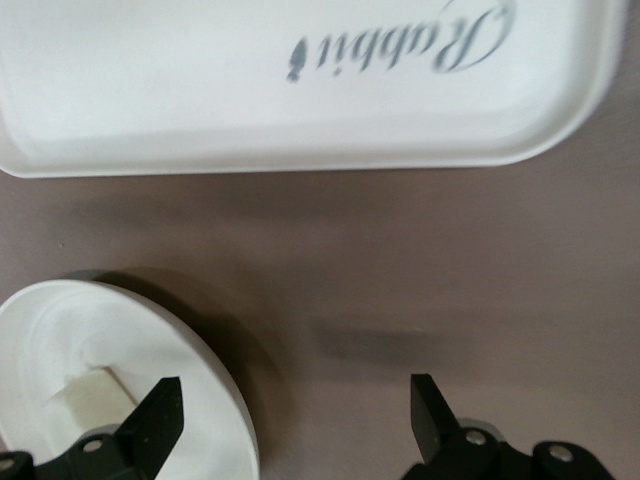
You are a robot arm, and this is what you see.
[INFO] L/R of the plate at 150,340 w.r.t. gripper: left
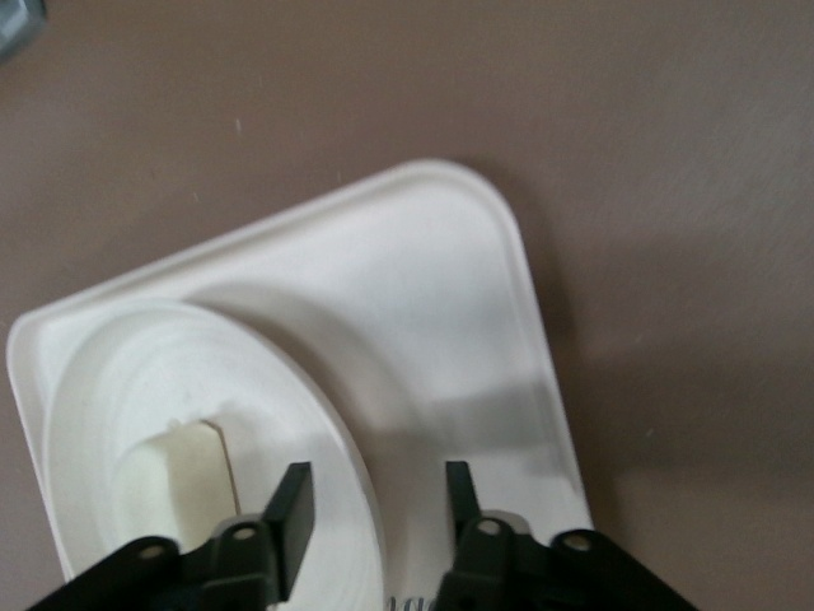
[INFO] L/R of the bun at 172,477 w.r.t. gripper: left
